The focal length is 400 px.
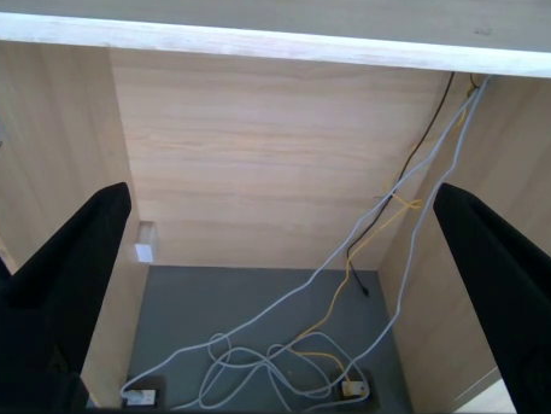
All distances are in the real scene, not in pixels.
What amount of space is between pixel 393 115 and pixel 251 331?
0.714 m

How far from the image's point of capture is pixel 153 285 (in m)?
1.241

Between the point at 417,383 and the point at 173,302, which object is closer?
the point at 417,383

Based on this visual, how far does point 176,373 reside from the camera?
108.5 cm

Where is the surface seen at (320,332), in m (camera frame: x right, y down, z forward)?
(0.136, 0.375, 1.201)

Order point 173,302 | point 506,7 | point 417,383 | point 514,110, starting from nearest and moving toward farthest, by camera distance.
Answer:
point 506,7 → point 514,110 → point 417,383 → point 173,302

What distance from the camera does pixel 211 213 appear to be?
1124 millimetres

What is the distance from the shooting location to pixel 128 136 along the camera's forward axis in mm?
920

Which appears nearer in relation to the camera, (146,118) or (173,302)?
(146,118)

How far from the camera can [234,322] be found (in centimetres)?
119.6

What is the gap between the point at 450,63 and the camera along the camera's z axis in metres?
0.250

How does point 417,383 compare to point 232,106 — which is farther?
point 417,383

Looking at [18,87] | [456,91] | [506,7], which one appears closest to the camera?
[506,7]

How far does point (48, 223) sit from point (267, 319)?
83.5cm

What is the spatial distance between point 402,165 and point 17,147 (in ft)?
2.865

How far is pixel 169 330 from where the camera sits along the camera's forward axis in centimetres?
115.6

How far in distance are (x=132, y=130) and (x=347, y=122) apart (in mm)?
496

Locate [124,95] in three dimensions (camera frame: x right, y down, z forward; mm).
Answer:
(-318, -235, 846)

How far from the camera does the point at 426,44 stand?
9.56 inches

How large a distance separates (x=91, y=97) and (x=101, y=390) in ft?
2.051

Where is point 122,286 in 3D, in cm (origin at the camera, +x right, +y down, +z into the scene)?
(-37.4, 19.7, 97.6)

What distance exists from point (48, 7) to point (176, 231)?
3.182 feet

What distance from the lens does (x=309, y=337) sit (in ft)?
3.905
